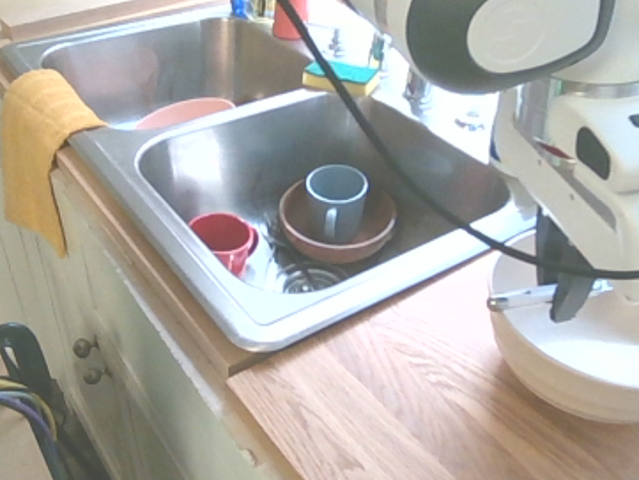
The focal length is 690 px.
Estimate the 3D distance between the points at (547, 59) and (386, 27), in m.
0.086
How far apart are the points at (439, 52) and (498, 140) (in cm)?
23.0
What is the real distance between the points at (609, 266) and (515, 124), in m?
0.139
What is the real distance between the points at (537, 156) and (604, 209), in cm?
8.1
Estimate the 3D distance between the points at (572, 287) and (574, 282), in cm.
0.6
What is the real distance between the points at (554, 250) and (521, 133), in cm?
9.4
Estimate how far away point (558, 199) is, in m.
0.478
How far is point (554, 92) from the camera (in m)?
0.410
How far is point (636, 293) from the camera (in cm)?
41.0
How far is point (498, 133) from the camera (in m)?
0.556
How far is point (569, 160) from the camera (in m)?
0.442
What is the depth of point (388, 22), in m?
0.376
